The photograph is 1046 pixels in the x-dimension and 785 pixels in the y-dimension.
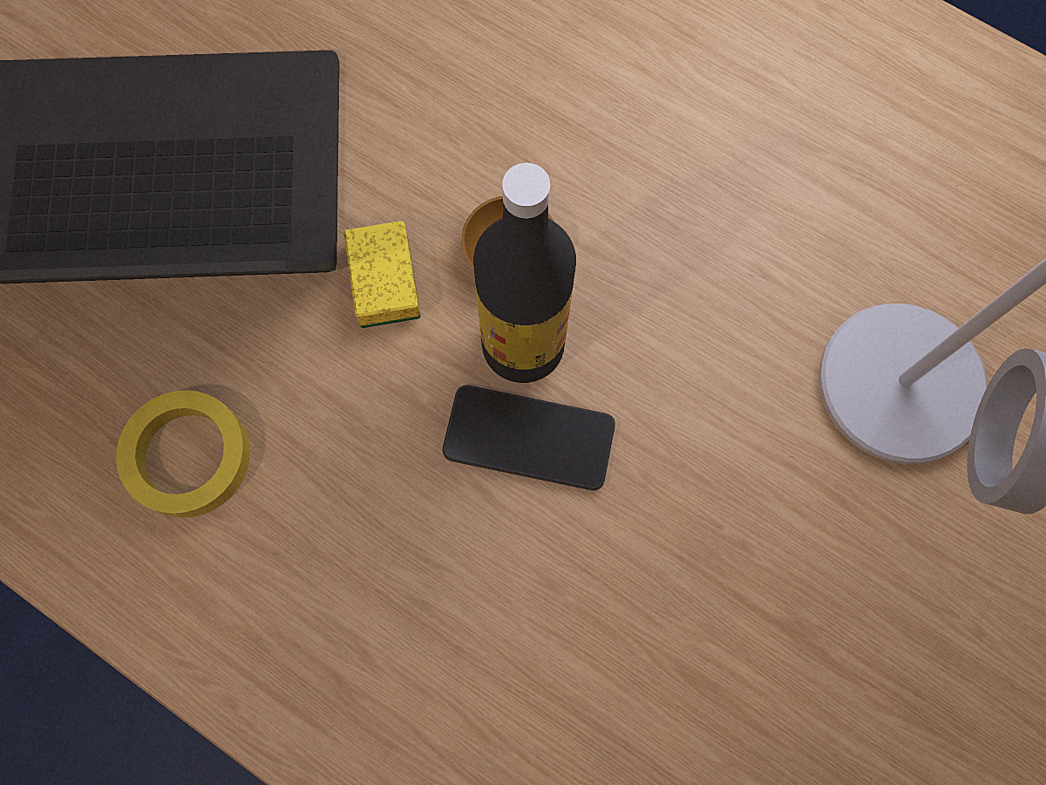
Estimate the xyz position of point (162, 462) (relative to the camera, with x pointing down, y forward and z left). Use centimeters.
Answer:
(6.2, 87.1, 31.8)

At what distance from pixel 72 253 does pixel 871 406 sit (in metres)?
0.741

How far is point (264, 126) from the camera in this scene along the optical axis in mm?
953

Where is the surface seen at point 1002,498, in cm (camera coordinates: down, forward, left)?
(6.2, 57.3, -27.9)

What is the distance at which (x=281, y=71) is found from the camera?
3.183 ft

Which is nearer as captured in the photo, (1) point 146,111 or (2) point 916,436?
(2) point 916,436

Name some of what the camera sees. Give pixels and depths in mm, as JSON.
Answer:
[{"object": "bottle", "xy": [524, 281], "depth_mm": 695}, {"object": "phone", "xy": [529, 437], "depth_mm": 871}]

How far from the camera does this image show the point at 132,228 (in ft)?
3.021

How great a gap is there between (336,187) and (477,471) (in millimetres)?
305

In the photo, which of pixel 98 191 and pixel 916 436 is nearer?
pixel 916 436

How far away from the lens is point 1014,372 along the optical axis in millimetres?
610

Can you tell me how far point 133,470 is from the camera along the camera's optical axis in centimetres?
84.4

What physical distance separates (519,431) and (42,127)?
1.802ft

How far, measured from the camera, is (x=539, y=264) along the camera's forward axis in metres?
0.686

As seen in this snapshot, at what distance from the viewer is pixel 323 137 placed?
950 mm

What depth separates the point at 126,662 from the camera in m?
0.823

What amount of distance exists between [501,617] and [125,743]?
97.3 centimetres

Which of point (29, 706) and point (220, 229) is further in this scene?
point (29, 706)
